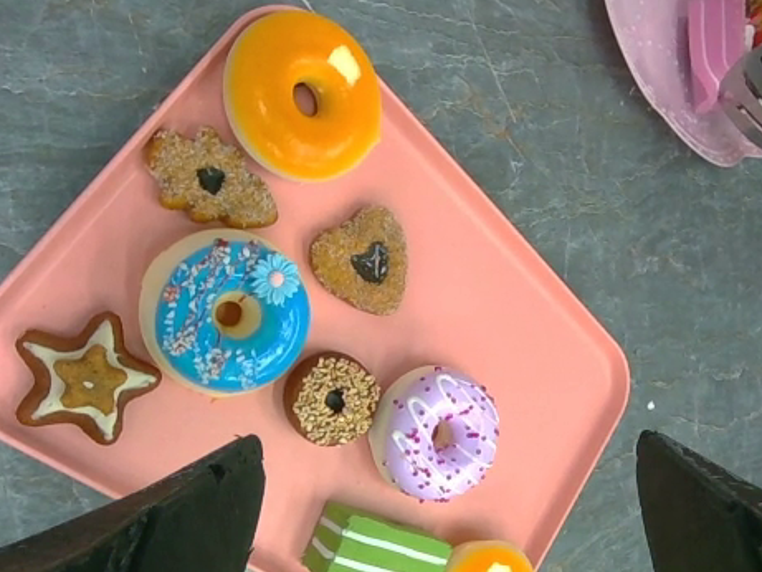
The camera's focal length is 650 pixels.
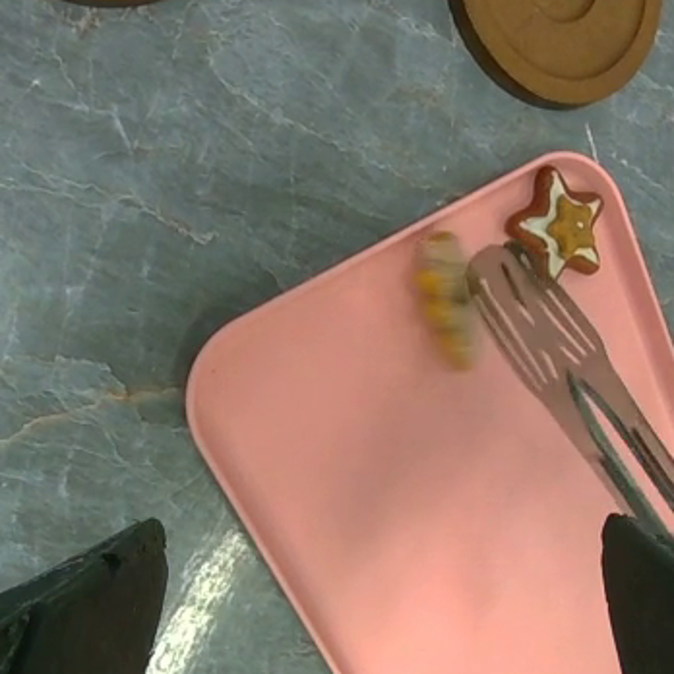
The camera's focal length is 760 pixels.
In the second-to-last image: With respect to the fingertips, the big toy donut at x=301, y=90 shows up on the left side of the frame.
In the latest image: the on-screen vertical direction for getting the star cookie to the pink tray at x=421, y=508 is down
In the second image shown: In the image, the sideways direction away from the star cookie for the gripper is left.
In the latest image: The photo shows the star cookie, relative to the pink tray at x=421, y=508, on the right.
